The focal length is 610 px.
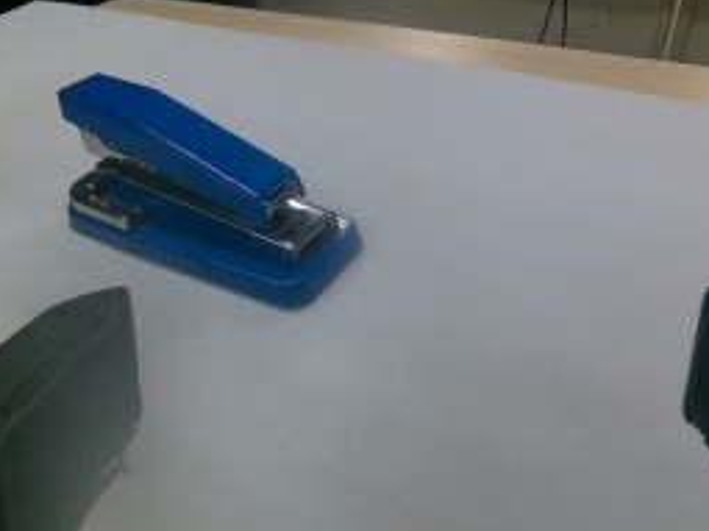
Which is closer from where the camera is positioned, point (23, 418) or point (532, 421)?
point (23, 418)

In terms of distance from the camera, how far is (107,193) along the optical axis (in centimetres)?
26.3

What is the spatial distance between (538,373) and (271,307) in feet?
0.318

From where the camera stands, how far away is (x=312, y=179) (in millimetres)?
289

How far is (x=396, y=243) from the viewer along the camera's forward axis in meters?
0.247

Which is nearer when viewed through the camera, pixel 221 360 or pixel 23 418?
pixel 23 418

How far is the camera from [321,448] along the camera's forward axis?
6.96 inches

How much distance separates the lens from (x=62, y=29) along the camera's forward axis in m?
0.495

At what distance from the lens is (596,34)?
52.35 inches

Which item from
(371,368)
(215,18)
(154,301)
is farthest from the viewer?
(215,18)

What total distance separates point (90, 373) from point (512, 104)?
30.1 centimetres

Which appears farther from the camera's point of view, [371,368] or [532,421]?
[371,368]

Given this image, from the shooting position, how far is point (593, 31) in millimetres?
1328

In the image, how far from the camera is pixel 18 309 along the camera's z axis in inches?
9.22

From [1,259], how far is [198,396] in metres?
0.129

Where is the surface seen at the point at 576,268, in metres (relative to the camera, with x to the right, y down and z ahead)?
(0.084, 0.001, 0.227)

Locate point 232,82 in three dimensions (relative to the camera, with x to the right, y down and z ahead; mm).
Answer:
(-77, -116, 384)

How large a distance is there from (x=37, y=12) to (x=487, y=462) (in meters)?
0.563

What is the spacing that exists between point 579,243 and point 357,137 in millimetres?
131

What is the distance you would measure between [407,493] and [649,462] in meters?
0.067

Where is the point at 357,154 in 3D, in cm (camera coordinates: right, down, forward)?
(0.2, -5.6, 30.4)

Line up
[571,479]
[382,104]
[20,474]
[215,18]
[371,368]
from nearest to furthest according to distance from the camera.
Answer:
[20,474]
[571,479]
[371,368]
[382,104]
[215,18]

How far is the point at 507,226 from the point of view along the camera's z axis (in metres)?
0.250
